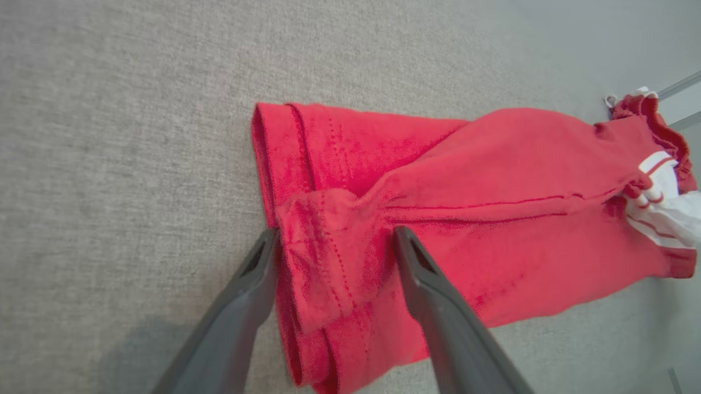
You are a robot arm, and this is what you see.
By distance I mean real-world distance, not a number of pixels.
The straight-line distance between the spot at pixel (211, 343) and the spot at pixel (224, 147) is 6.9cm.
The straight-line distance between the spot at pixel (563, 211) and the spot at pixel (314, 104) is 17.2cm.
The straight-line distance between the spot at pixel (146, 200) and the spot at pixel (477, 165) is 14.9cm.
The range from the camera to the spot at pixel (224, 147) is 10.5cm.
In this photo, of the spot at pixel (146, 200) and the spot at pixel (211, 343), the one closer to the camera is the spot at pixel (211, 343).
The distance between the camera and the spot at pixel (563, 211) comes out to 18.4cm.
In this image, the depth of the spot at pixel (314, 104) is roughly 11.9cm.
